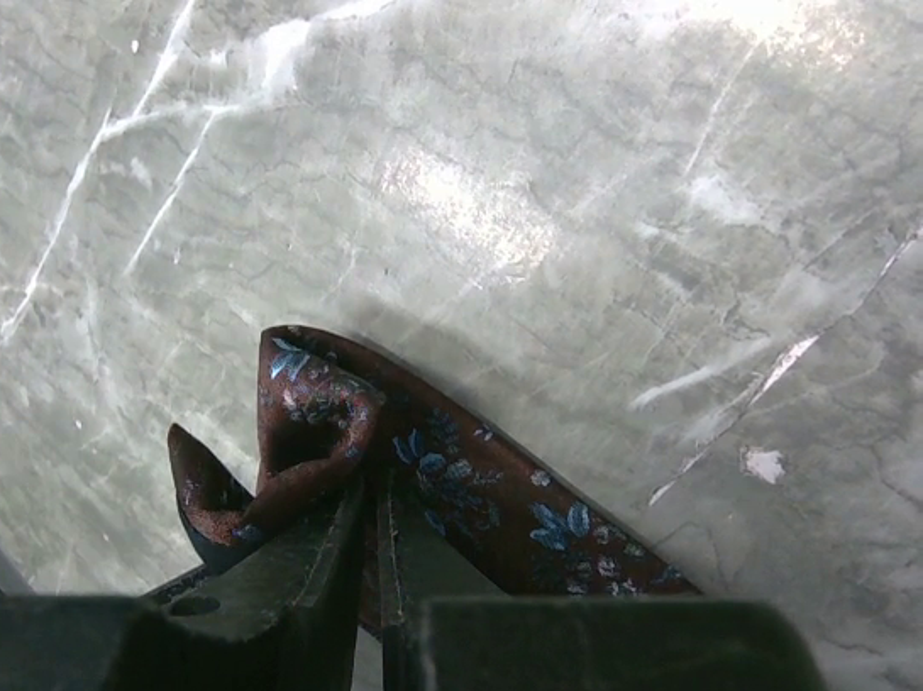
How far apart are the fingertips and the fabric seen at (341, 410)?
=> Distance is 0.026 m.
